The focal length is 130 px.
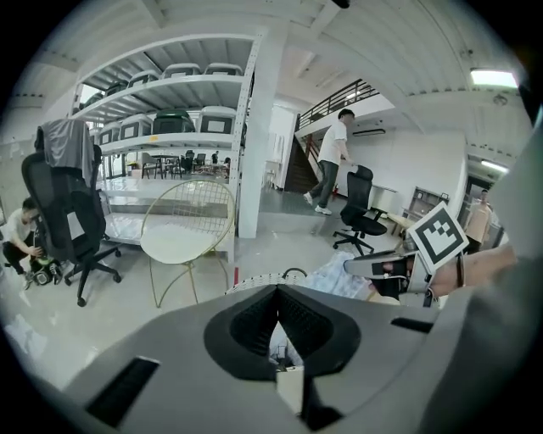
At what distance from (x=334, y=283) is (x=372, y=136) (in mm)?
5016

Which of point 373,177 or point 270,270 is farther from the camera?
point 373,177

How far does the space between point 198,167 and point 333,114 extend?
6.049 metres

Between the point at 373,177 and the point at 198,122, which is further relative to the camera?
the point at 373,177

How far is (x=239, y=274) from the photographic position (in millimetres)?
1009

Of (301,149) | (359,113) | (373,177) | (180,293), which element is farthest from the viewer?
(301,149)

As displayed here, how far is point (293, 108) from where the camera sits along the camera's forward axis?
215.97 inches

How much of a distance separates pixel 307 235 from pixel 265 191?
59.64 inches

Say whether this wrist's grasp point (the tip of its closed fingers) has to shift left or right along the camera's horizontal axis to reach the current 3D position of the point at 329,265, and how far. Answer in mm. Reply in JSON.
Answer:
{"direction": "right", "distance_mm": 102}

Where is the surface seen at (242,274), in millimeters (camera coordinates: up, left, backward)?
(-447, 262, -1014)

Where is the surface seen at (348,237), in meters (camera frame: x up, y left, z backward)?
(-0.242, -1.073, -1.688)

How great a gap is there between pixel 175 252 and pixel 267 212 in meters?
1.244

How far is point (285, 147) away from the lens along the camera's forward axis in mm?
3108

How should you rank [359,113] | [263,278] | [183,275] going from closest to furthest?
[263,278] < [183,275] < [359,113]

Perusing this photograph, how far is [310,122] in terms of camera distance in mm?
4901

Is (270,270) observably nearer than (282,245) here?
Yes

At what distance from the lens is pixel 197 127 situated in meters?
0.727

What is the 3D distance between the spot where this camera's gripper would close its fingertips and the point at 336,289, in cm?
16.1

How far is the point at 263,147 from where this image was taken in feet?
3.835

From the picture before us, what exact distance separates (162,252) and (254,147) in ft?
3.768

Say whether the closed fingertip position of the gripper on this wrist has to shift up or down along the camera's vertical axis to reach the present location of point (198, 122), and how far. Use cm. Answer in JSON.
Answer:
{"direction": "up", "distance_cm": 76.6}

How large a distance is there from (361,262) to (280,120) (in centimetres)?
482.3

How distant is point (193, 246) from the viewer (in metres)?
0.531

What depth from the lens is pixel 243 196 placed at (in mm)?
1317

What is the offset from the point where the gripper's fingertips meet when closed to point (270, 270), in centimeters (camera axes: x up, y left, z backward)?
(-39.4, 3.8, -99.5)

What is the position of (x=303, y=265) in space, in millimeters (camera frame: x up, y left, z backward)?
(-451, -298, -1233)

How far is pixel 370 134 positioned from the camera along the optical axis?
2.764 meters
